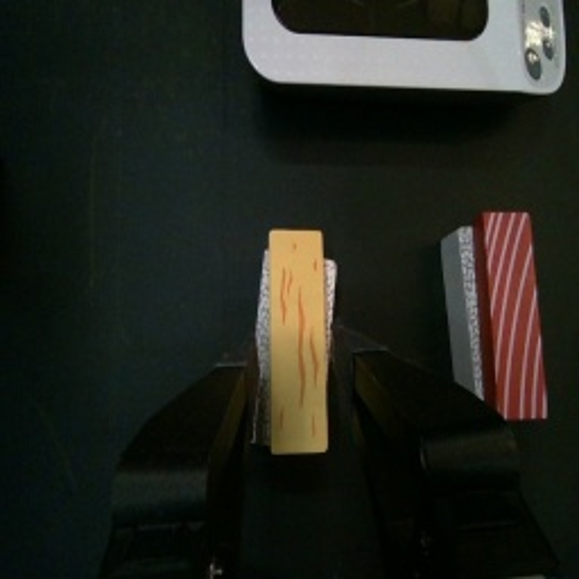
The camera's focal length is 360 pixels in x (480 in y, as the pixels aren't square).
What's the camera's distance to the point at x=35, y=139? 18.2 centimeters
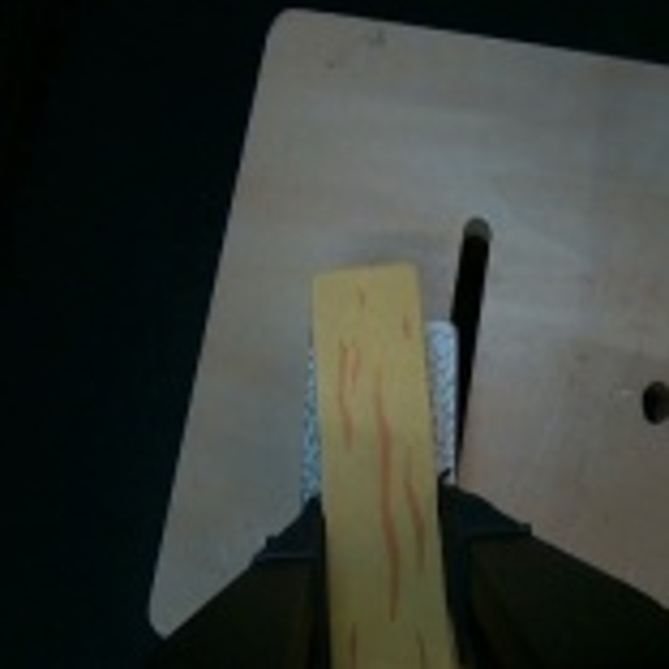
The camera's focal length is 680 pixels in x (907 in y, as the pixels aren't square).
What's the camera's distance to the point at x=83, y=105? 30.8 centimeters
